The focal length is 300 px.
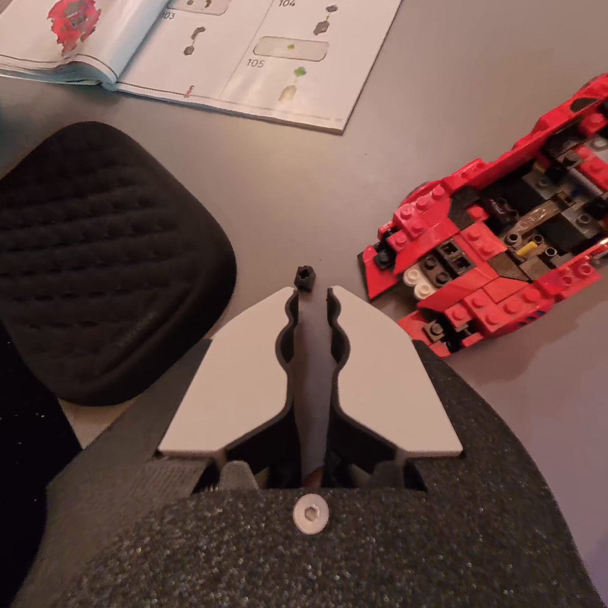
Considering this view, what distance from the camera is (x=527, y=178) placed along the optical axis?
136 mm

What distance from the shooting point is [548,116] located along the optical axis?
12.3 centimetres

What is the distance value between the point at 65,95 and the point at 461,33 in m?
0.294

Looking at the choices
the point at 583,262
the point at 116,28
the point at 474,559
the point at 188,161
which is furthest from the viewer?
the point at 116,28

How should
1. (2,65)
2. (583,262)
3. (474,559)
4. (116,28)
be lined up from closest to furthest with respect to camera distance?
1. (474,559)
2. (583,262)
3. (116,28)
4. (2,65)

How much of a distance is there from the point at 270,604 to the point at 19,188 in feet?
0.867

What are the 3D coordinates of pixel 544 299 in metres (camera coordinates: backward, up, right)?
(-0.106, 0.001, 0.090)

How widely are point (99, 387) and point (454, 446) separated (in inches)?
6.22

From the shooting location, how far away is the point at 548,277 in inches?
4.21

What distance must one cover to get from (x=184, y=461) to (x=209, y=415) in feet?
0.036

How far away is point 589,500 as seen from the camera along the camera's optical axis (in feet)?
0.342

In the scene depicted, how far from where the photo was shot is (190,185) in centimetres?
19.3

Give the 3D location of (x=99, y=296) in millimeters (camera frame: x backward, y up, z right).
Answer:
(-161, 4, -107)

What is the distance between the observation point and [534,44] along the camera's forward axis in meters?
0.164

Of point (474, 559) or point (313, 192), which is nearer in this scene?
point (474, 559)

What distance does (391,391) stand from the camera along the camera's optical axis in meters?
0.076

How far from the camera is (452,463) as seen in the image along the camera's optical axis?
60 mm

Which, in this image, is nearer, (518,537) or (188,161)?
(518,537)

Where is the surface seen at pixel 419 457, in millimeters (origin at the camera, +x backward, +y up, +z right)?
(-61, -33, 25)

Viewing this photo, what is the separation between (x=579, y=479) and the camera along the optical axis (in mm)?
107

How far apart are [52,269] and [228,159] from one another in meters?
0.120

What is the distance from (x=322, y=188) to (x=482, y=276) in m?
0.099

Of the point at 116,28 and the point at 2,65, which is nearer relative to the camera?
the point at 116,28
